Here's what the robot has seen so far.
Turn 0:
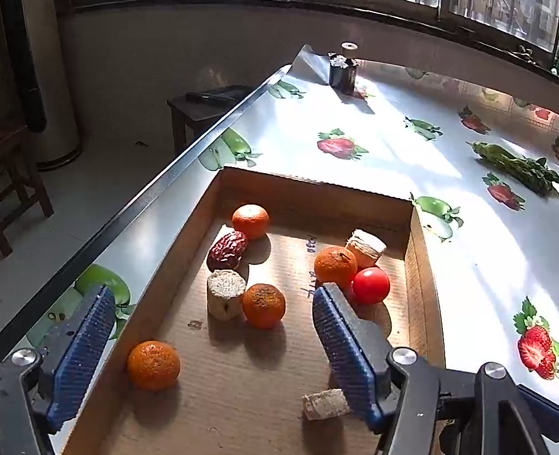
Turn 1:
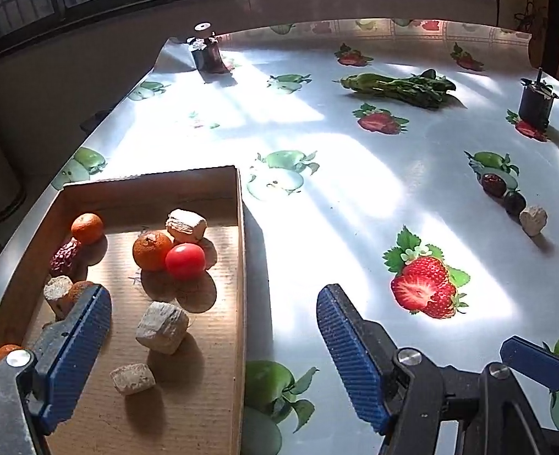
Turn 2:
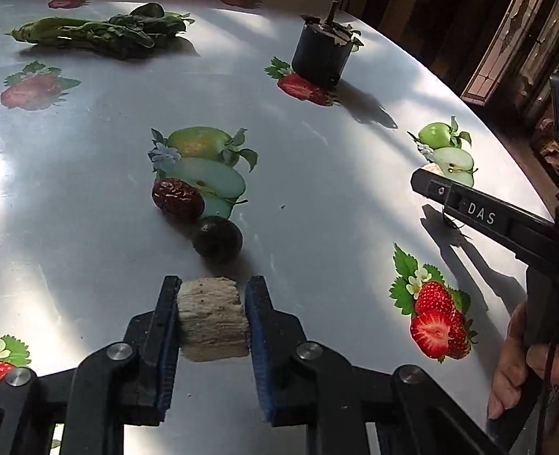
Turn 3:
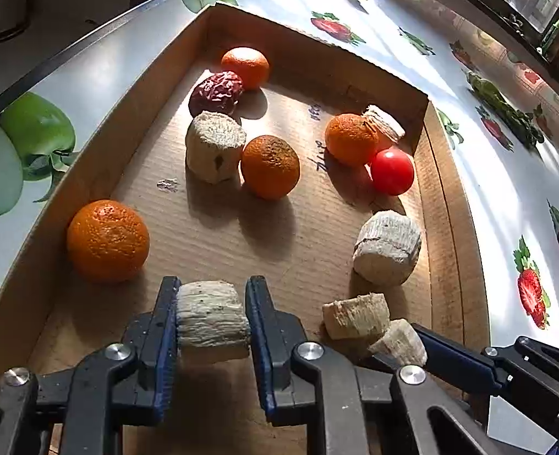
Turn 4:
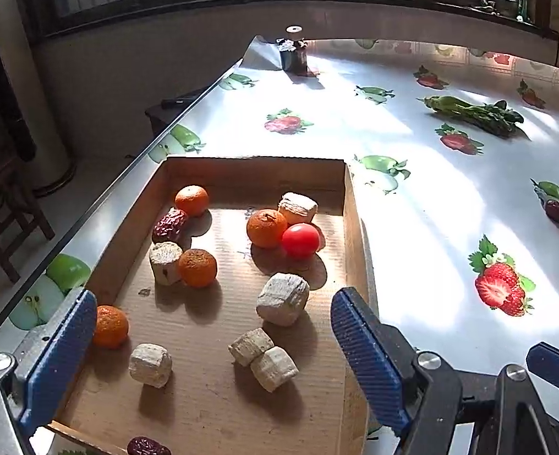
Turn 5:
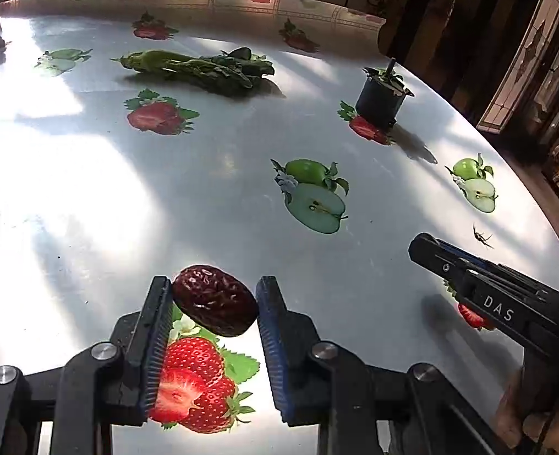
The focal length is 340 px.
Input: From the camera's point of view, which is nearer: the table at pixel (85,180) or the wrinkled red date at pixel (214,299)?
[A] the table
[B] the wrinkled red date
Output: B
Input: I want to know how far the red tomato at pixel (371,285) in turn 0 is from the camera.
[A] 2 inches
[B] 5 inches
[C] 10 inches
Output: C
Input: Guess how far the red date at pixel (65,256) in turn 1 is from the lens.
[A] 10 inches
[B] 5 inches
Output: A
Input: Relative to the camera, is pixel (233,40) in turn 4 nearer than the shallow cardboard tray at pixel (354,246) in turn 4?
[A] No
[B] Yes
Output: A
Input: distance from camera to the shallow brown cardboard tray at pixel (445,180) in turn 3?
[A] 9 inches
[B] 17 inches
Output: A
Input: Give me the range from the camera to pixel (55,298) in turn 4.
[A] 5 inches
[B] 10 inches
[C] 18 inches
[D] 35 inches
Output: B
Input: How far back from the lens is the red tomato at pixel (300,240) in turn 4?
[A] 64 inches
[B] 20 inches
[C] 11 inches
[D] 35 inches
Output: C
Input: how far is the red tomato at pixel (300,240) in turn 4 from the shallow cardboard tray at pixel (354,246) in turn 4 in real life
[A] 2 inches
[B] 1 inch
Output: A
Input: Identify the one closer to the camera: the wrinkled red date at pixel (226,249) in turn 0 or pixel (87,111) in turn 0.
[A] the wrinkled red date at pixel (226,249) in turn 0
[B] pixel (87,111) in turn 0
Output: A
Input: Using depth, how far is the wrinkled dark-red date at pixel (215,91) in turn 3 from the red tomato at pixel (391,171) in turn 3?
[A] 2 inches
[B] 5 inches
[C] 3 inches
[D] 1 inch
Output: B
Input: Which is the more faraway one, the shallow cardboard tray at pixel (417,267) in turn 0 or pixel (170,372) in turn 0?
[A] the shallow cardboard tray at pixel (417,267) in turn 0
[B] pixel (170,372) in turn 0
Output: A
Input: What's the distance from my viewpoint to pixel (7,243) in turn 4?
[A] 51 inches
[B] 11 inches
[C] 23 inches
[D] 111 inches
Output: A
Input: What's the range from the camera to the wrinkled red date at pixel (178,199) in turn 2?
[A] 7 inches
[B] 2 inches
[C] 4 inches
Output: A
